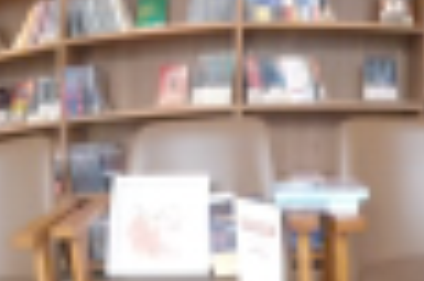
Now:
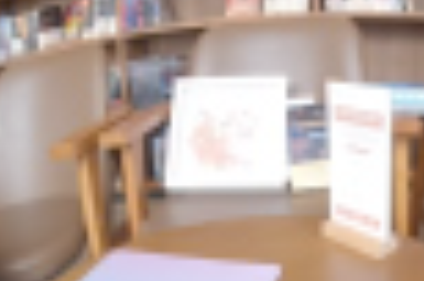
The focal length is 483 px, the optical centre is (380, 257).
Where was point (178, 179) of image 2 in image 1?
[118, 266]
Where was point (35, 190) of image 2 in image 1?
out of view
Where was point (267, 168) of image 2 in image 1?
[193, 257]
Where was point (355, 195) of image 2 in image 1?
out of view
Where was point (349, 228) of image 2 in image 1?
out of view
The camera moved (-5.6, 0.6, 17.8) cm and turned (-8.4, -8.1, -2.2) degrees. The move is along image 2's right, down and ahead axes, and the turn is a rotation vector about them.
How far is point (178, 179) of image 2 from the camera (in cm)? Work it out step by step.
Same point in image 1: (118, 266)
Lens distortion: too large to triangulate
Estimated depth: about 104.3 cm
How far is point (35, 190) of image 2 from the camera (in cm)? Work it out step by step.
Same point in image 1: out of view, so can't triangulate
Estimated depth: about 106.6 cm
